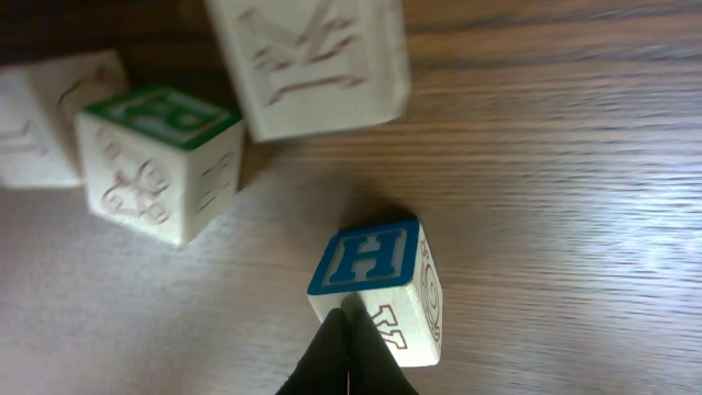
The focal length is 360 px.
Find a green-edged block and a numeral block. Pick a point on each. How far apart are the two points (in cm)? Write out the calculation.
Green-edged block: pixel (157, 111), depth ~ 9.2 cm
Numeral block: pixel (161, 140), depth ~ 8.3 cm
Gap in the image plane ~ 1.1 cm
Depth gap = 9.2 - 8.3 = 0.9 cm
Total distance = sqrt(gap in the image plane**2 + depth gap**2) = sqrt(1.1**2 + 0.9**2) = 1.4 cm
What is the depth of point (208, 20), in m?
0.10
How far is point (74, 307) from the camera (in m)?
0.18
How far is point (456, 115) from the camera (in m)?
0.09
